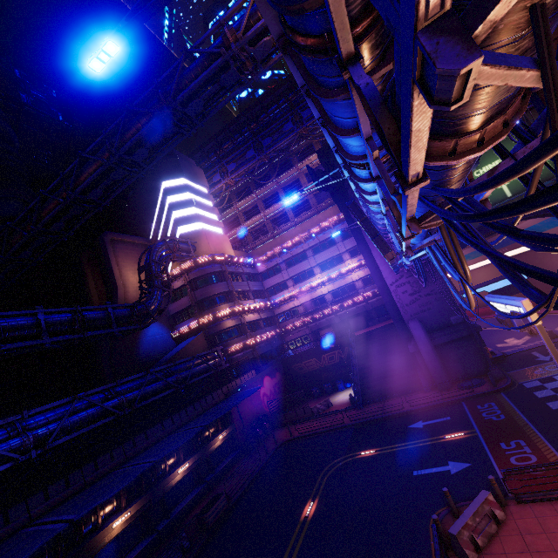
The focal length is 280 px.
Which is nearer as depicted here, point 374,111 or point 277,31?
point 374,111

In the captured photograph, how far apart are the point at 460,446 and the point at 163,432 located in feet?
65.6

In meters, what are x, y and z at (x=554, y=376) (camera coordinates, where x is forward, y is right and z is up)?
(19.45, 19.18, -6.78)

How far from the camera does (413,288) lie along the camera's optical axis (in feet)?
86.8

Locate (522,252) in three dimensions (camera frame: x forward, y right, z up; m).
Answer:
(36.84, 32.18, 3.51)

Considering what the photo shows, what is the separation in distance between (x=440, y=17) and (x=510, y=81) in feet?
3.10

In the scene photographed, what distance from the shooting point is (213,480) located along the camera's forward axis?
75.8 ft

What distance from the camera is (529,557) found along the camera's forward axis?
8961mm

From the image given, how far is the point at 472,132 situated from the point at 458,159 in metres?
0.38

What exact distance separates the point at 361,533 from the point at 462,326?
18.7 meters

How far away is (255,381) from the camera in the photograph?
33688 mm

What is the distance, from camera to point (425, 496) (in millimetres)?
13430

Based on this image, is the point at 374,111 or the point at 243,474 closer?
the point at 374,111

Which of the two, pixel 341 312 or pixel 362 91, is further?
pixel 341 312

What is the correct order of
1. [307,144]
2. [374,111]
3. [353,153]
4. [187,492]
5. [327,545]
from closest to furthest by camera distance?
[374,111] → [353,153] → [327,545] → [187,492] → [307,144]

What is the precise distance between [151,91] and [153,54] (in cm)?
5964

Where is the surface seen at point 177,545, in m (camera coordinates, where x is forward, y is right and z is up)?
(16.05, -5.84, -15.32)

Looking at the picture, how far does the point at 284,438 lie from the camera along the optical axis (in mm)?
27516

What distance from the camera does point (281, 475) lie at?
20.9m

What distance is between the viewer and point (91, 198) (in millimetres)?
20562

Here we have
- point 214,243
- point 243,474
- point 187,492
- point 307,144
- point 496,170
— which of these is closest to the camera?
point 496,170

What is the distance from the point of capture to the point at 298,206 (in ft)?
176

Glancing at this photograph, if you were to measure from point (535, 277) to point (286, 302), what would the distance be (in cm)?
4346
